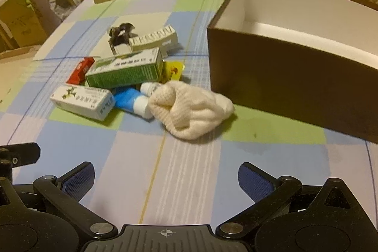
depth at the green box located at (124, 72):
32.3 centimetres
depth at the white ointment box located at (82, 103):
31.8 centimetres
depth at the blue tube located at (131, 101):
31.9 centimetres
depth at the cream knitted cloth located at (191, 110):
26.6 centimetres
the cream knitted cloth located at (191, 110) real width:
9.5 centimetres
